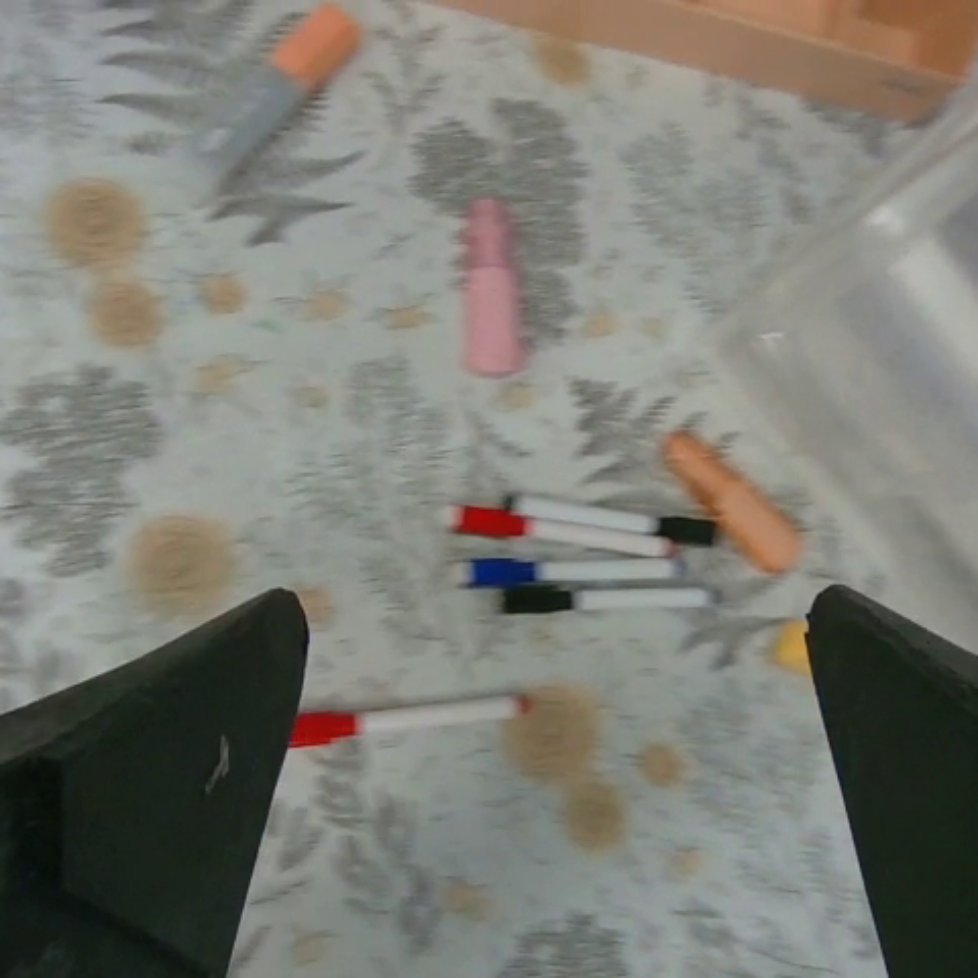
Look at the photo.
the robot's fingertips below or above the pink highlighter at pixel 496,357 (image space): below
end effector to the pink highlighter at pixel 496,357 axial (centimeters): 22.2
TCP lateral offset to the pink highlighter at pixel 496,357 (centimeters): 2.8 to the left
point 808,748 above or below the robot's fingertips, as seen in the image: below
